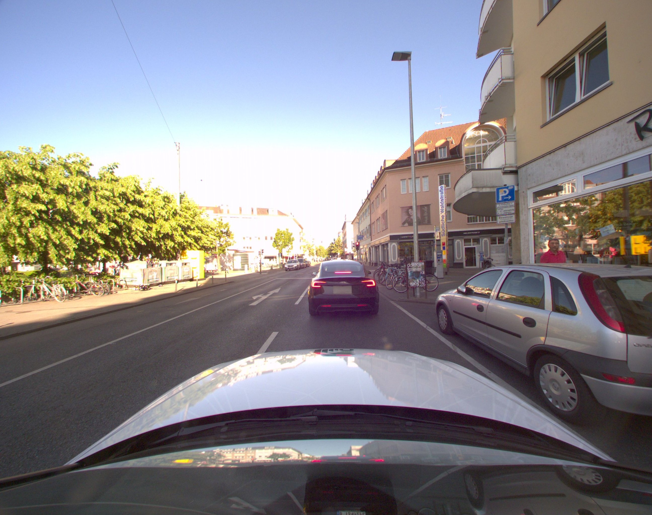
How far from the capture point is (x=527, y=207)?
8.23m

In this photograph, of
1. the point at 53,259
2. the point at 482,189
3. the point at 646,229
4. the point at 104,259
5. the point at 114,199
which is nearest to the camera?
the point at 646,229

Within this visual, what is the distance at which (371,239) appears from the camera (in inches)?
1563

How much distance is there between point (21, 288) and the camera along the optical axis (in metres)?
9.77

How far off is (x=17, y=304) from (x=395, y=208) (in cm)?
2718

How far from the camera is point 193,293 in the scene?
13186mm

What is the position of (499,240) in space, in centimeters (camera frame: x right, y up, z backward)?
(1641, 147, -2375)

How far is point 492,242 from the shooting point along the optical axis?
2396cm

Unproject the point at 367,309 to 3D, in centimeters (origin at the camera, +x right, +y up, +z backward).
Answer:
(89, -126, -587)

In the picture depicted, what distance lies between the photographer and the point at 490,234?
938 inches

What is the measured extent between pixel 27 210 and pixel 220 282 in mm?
9862

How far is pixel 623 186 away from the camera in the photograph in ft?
18.4

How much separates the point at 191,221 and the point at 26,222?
1050 cm

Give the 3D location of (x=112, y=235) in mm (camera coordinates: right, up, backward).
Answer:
(-12269, 1156, -13735)

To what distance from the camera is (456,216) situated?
2498 centimetres

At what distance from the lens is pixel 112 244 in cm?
1339

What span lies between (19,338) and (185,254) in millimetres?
14484

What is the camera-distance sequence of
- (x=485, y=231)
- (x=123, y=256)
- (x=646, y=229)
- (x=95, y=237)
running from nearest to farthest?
(x=646, y=229)
(x=95, y=237)
(x=123, y=256)
(x=485, y=231)

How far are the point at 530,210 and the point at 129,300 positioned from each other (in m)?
16.0

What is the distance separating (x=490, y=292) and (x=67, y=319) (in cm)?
1085

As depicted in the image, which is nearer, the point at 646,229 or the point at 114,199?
the point at 646,229

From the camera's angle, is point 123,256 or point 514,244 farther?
point 123,256

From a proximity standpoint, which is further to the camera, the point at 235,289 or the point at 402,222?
the point at 402,222
